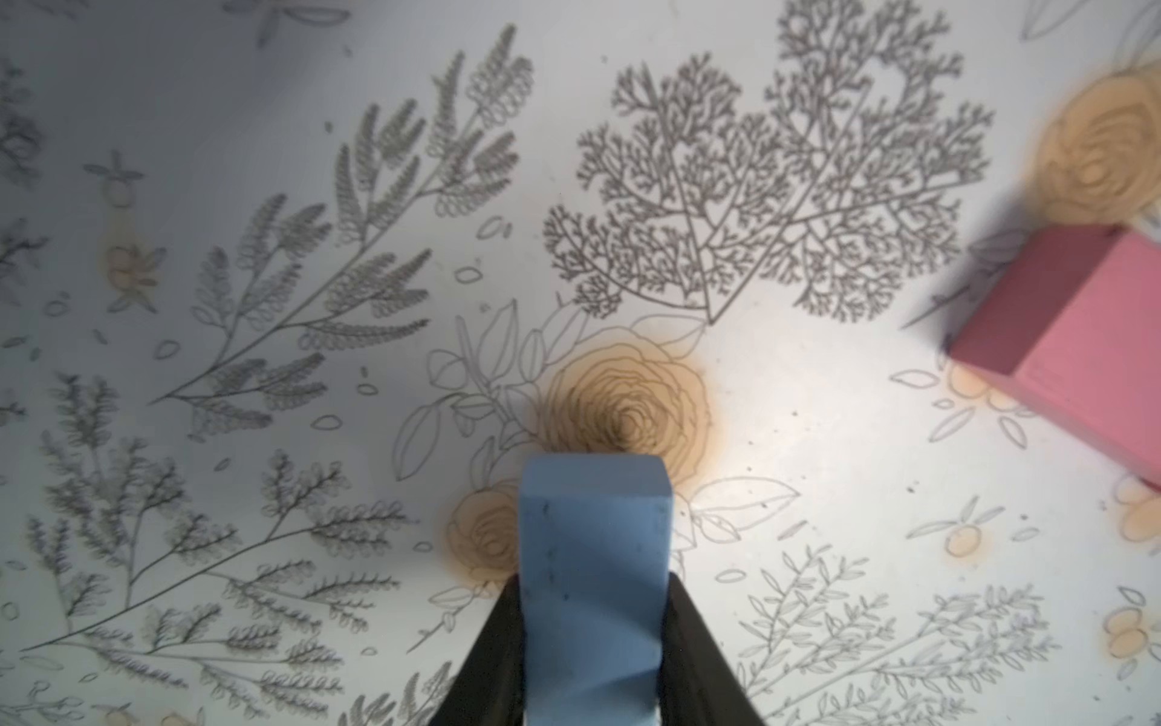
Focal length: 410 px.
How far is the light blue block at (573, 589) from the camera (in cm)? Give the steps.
Actual span ≈ 2.7 cm
Opposite edges: (520, 589), (666, 589)
Apparent span = 666 − 520 = 146 px
Depth = focal length × actual span ÷ apparent span = 410 × 2.7 ÷ 146 = 7.6 cm
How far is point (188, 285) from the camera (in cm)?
8.7
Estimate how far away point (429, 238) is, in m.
0.083
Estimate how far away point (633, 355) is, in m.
0.089
